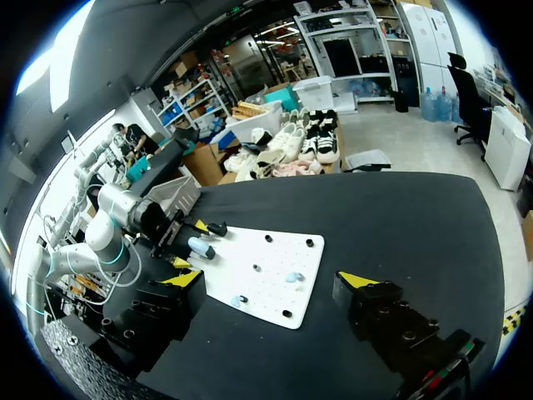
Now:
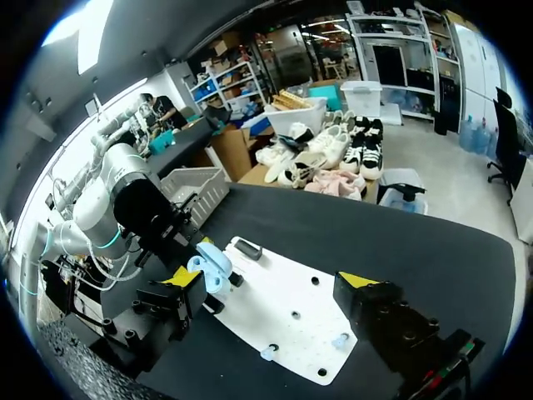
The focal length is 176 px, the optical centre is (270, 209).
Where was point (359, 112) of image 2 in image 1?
[313, 107]
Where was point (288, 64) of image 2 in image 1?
[248, 75]
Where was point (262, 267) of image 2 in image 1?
[229, 240]
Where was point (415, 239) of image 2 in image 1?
[355, 191]
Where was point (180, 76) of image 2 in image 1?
[146, 103]
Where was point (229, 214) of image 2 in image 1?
[201, 211]
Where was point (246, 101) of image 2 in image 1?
[211, 117]
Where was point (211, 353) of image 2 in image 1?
[197, 323]
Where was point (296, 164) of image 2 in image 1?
[258, 164]
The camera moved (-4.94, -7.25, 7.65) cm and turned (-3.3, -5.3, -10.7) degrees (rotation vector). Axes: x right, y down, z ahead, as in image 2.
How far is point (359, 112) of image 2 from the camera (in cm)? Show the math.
Match in image 1: (313, 107)
Lens distortion: too large to triangulate
Depth ≈ 100.8 cm
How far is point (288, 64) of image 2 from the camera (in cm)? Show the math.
Match in image 1: (248, 75)
Lens distortion: too large to triangulate
Depth ≈ 282.9 cm
